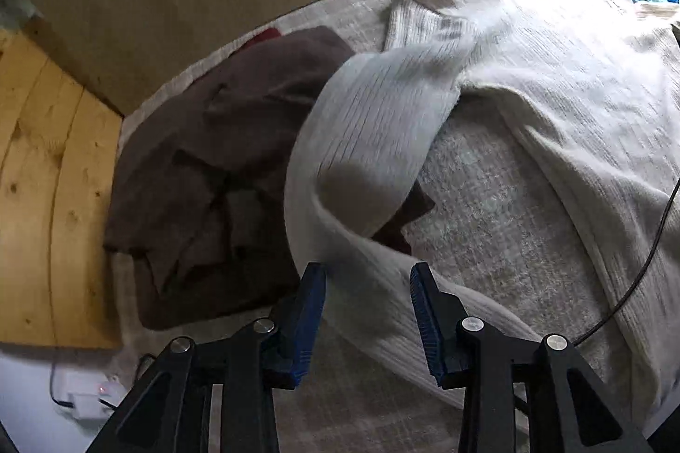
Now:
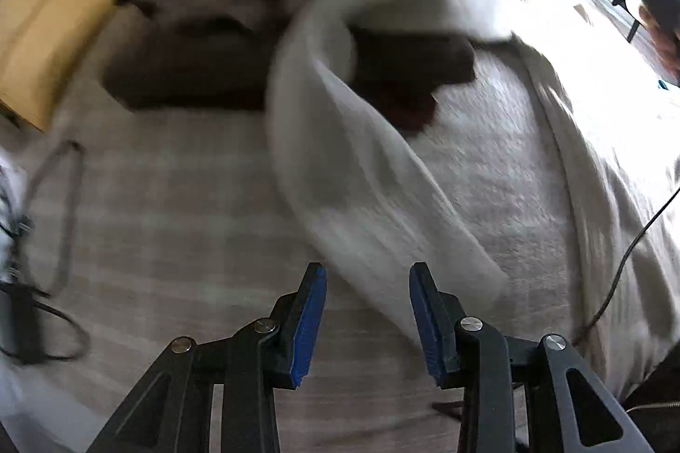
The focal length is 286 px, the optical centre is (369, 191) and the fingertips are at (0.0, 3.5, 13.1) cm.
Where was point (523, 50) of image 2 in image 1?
[482, 93]
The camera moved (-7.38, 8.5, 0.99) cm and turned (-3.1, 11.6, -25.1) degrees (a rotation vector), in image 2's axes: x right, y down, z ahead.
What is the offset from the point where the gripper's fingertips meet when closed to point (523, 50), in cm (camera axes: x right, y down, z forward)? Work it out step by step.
Match in image 1: (482, 93)
Lens distortion: too large to triangulate
Depth ≈ 23.8 cm
Right of the camera ≈ 15.9 cm
Down from the camera ≈ -14.6 cm
Offset = (right, down, depth) - fingertips = (15.9, -14.6, 23.8) - (0.0, 3.5, 13.1) = (15.9, -18.1, 10.7) cm
Would closing now pinch that exact spot? no
